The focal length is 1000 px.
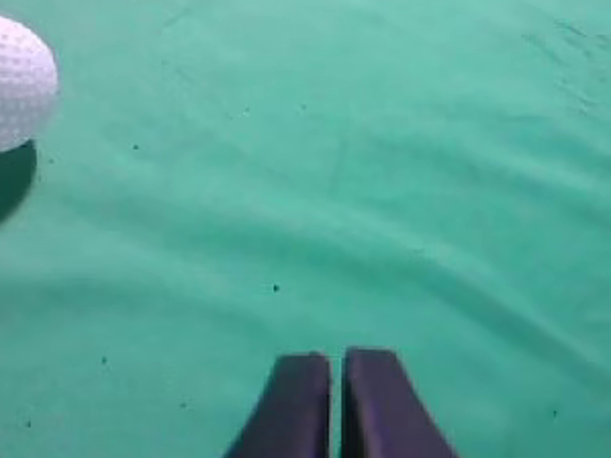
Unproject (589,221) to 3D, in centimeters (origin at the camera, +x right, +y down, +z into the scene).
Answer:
(9.7, -0.3, 34.1)

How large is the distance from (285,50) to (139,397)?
14.5 centimetres

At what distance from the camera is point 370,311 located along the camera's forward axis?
29.9 centimetres

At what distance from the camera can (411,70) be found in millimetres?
366

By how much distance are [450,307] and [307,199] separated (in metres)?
0.056

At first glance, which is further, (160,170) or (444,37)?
(444,37)

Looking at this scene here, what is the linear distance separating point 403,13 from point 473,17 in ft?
0.097

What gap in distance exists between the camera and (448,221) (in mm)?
327

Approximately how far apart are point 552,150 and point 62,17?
178 millimetres

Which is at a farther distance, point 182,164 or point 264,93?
point 264,93

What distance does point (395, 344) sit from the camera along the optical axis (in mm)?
294

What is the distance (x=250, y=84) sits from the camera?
1.124ft

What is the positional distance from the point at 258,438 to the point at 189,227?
0.209 meters

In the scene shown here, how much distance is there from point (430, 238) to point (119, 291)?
100 millimetres

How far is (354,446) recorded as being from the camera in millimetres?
99

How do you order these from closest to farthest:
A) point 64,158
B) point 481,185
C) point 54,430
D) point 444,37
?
point 54,430 < point 64,158 < point 481,185 < point 444,37

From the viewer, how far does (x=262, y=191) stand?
0.316 metres

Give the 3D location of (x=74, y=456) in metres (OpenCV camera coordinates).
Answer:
(-0.057, 0.056, 0.254)

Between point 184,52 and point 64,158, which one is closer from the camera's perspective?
point 64,158

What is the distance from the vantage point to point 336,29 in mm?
370

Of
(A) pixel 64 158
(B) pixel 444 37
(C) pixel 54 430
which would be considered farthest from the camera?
(B) pixel 444 37

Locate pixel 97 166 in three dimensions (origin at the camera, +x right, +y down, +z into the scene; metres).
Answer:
(-0.064, -0.019, 0.307)

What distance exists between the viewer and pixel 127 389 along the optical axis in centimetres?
26.7
